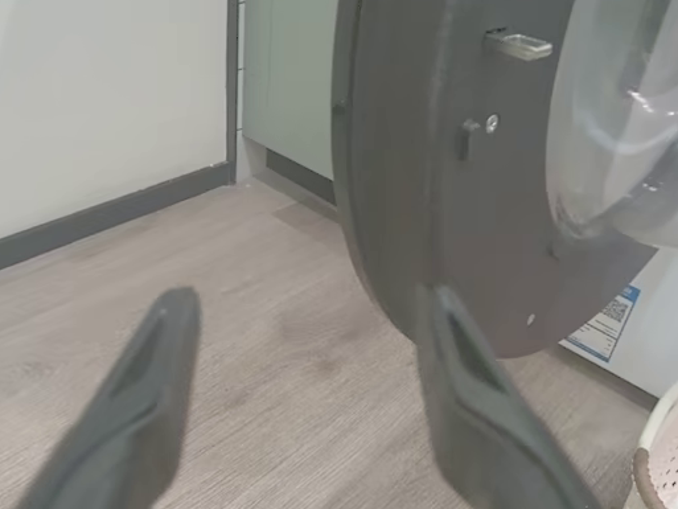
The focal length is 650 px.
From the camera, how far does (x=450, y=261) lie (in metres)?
0.27

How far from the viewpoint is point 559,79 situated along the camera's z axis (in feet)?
0.89

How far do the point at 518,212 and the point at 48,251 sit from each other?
845 mm

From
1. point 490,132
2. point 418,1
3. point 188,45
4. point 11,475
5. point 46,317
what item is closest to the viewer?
point 418,1

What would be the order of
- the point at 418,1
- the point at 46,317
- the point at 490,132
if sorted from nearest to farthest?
the point at 418,1 → the point at 490,132 → the point at 46,317

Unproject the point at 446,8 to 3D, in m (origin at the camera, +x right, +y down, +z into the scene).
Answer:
(0.034, -0.078, 0.207)

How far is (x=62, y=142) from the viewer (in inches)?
35.91

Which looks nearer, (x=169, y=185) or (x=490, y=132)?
(x=490, y=132)

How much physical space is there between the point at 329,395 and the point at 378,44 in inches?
23.62

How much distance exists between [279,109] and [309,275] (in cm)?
28.6

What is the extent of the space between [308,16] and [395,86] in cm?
77.2

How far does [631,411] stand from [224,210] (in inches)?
27.20

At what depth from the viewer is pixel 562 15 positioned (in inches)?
9.87

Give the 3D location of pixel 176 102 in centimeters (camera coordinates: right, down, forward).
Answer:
(-25.5, -24.1, 102.0)

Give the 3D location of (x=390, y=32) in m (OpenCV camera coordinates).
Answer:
(0.017, -0.073, 0.213)

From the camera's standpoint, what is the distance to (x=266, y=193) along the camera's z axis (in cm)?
116.4

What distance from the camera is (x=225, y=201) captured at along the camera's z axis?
1.14m

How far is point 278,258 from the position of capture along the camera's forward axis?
3.274 ft

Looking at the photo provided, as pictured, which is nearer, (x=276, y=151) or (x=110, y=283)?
(x=110, y=283)

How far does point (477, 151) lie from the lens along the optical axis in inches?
9.84

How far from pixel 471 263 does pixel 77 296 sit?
733mm

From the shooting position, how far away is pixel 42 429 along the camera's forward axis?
0.69 meters

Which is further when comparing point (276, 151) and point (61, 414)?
point (276, 151)
